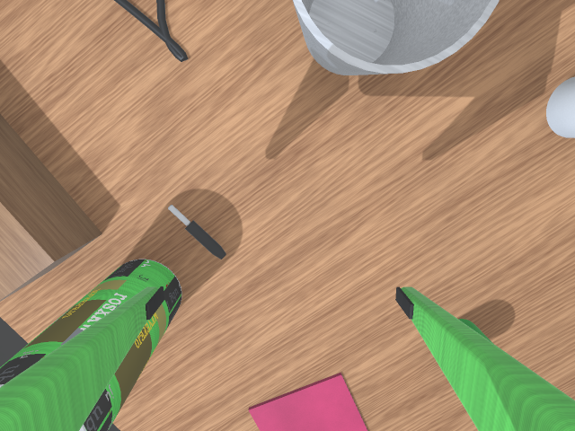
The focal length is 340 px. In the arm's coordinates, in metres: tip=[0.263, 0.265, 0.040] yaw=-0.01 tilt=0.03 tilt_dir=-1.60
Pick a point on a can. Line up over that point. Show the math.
Can: pixel (93, 311)
Spot straight below the gripper: (281, 220)
Offset right in the image ≈ -0.096 m
Offset up in the image ≈ -0.028 m
Image right, in the arm's axes = (cos(yaw), sin(yaw)) = (cos(-0.01), sin(-0.01)) = (1.000, -0.010)
Image up, in the arm's axes = (-sin(yaw), cos(yaw)) = (0.010, 1.000)
Move = offset right × image right + offset up × image up = -0.096 × (1.000, -0.010) + (-0.028) × (0.010, 1.000) = (-0.096, -0.027) m
Target = tip + move = (0.263, 0.265) + (-0.096, -0.027) = (0.167, 0.238) m
Length of the move = √((-0.096)² + (-0.027)²) = 0.100 m
Lined up before moving (within 0.02 m)? 0.100 ≥ 0.02, so no
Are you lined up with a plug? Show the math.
Plug: pixel (199, 234)
Spot straight below the gripper: (281, 220)
Offset right in the image ≈ -0.057 m
Offset up in the image ≈ -0.009 m
Image right, in the arm's axes = (cos(yaw), sin(yaw)) = (cos(-0.01), sin(-0.01)) = (1.000, -0.010)
Image up, in the arm's axes = (-sin(yaw), cos(yaw)) = (0.010, 1.000)
Move = offset right × image right + offset up × image up = -0.057 × (1.000, -0.010) + (-0.009) × (0.010, 1.000) = (-0.057, -0.008) m
Target = tip + move = (0.263, 0.265) + (-0.057, -0.008) = (0.206, 0.257) m
Length of the move = √((-0.057)² + (-0.008)²) = 0.058 m
Lined up (within 0.02 m)? 0.058 ≥ 0.02, so no
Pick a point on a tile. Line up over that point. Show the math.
Tile: pixel (311, 409)
Spot straight below the gripper: (281, 220)
Offset right in the image ≈ 0.025 m
Offset up in the image ≈ -0.160 m
Image right, in the arm's axes = (cos(yaw), sin(yaw)) = (cos(-0.01), sin(-0.01)) = (1.000, -0.010)
Image up, in the arm's axes = (-sin(yaw), cos(yaw)) = (0.010, 1.000)
Move = offset right × image right + offset up × image up = 0.025 × (1.000, -0.010) + (-0.160) × (0.010, 1.000) = (0.023, -0.160) m
Target = tip + move = (0.263, 0.265) + (0.023, -0.160) = (0.286, 0.105) m
Length of the move = √(0.023² + (-0.160)²) = 0.162 m
Lined up before moving (within 0.02 m)? 0.162 ≥ 0.02, so no
